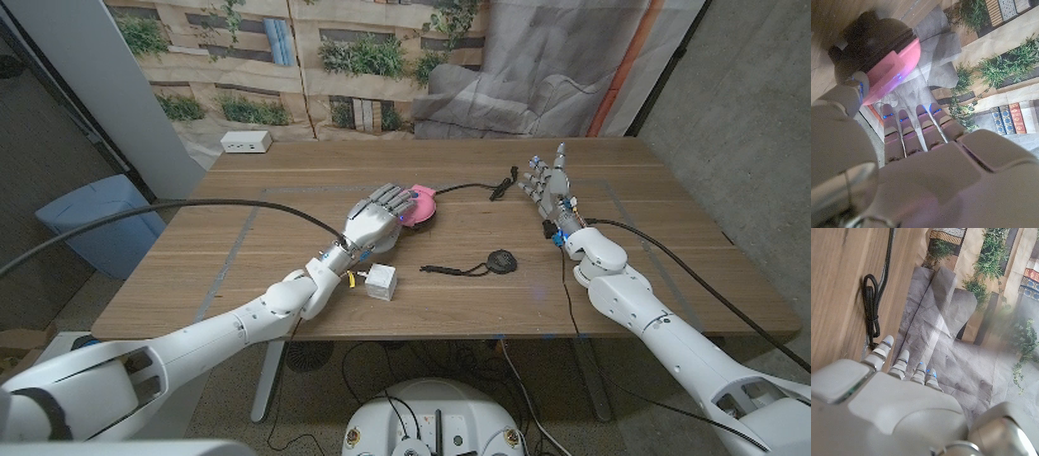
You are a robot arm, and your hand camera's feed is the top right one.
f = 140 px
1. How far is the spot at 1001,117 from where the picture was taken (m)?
0.615 m
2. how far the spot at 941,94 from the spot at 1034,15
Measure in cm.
37.2 cm
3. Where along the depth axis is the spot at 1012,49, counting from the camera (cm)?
47.3 cm
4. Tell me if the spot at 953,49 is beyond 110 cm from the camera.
No
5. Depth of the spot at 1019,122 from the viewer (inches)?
23.7 in
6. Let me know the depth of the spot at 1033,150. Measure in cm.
64.9 cm
